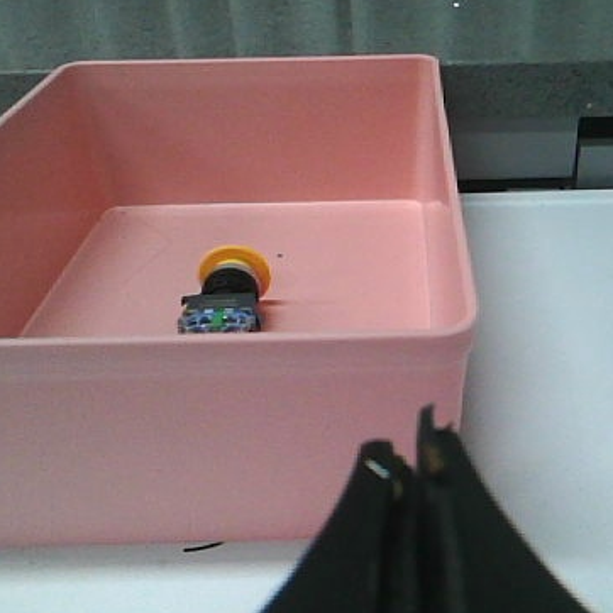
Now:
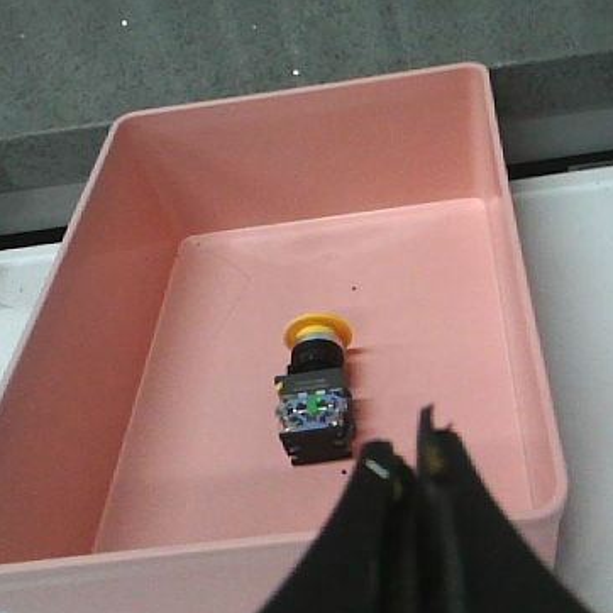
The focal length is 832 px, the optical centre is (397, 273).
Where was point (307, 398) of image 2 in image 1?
[213, 314]
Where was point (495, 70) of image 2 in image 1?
[445, 67]
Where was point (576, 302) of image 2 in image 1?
[503, 283]
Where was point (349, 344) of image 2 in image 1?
[266, 298]
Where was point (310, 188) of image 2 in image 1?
[249, 167]
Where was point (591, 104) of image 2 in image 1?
[533, 120]
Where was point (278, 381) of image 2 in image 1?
[185, 301]
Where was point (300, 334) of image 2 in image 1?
[215, 266]
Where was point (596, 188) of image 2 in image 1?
[532, 203]
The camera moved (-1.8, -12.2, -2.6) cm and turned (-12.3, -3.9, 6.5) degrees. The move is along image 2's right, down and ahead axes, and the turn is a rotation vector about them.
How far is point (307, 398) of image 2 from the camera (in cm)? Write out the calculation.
Match in image 1: (213, 314)
Lens distortion: small
Corrected for the turn = (213, 314) rotated by (12.3, 3.9, -6.5) degrees = (266, 153)
Disparity in y = 153 - 398 = -245 px
Pixels from centre = 153 - 273 = -120 px
Depth = (focal length · move down - pixels from centre · move ahead) / disparity = (832 · (-12.2) - (-120) · (-2.6)) / (-245) = (-10150.4 - 312) / (-245) = -10462.4 / (-245) = 42.7 cm
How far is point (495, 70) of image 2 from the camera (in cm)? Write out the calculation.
Match in image 1: (445, 67)
Lens distortion: small
Corrected for the turn = (445, 67) rotated by (12.3, 3.9, -6.5) degrees = (472, -146)
Disparity in y = -146 - 70 = -216 px
Pixels from centre = -146 - 273 = -419 px
Depth = (focal length · move down - pixels from centre · move ahead) / disparity = (832 · (-12.2) - (-419) · (-2.6)) / (-216) = (-10150.4 - 1089.4) / (-216) = -11239.8 / (-216) = 52.0 cm
